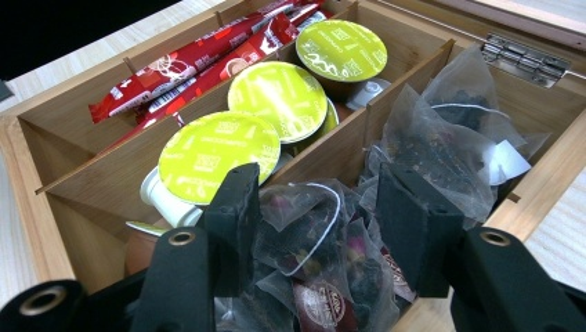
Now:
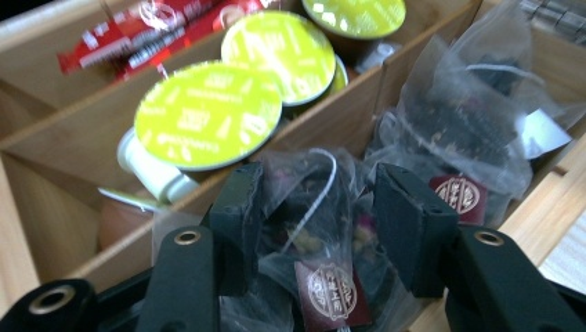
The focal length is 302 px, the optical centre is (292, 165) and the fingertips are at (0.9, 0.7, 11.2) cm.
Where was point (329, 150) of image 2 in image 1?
[324, 181]
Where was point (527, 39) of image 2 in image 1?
[490, 79]
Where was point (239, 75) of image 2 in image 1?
[244, 122]
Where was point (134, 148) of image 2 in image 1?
[155, 185]
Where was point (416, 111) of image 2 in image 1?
[397, 146]
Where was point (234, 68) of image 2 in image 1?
[239, 116]
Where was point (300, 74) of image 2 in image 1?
[296, 115]
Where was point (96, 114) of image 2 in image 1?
[123, 157]
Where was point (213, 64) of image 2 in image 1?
[222, 113]
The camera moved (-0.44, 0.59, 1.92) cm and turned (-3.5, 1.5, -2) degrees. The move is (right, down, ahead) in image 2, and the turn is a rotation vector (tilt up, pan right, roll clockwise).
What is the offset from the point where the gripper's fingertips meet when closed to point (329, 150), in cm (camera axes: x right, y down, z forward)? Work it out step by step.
Same point in image 1: (324, 181)
Lens distortion: small
Without the rotation = (324, 181) rotated by (3.5, -1.5, 2) degrees = (316, 163)
Shift in x = 316 - 329 = -13 px
Pixels from centre = 316 - 292 = 24 px
Depth = (focal length × move right - pixels from centre × move ahead) / shift = (302 × (-0.44) - 24 × 1.92) / (-13) = (-132.88 - 46.08) / (-13) = -178.96 / (-13) = 13.8 cm
Right of the camera = (x - centre x) × depth / focal length = (329 - 292) × 13.8 / 302 = 1.7 cm
Down from the camera = (y - centre y) × depth / focal length = (150 - 165) × 13.8 / 302 = -0.7 cm
From the fingertips = (right, down, depth) - fingertips = (1.7, -0.7, 13.8) - (0.9, 0.7, 11.2) = (0.8, -1.4, 2.6) cm
Is that point where the fingertips would close? no
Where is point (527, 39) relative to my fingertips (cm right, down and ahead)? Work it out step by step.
Same point in image 1: (490, 79)
Lens distortion: small
Without the rotation = (490, 79) rotated by (3.5, -1.5, 2) degrees = (486, 67)
Shift in x = 486 - 527 = -41 px
Pixels from centre = 486 - 292 = 194 px
Depth = (focal length × move right - pixels from centre × move ahead) / shift = (302 × (-0.44) - 194 × 1.92) / (-41) = (-132.88 - 372.48) / (-41) = -505.36 / (-41) = 12.3 cm
Right of the camera = (x - centre x) × depth / focal length = (527 - 292) × 12.3 / 302 = 9.6 cm
Down from the camera = (y - centre y) × depth / focal length = (39 - 165) × 12.3 / 302 = -5.1 cm
From the fingertips = (right, down, depth) - fingertips = (9.6, -5.1, 12.3) - (0.9, 0.7, 11.2) = (8.7, -5.8, 1.1) cm
Is that point where the fingertips would close? no
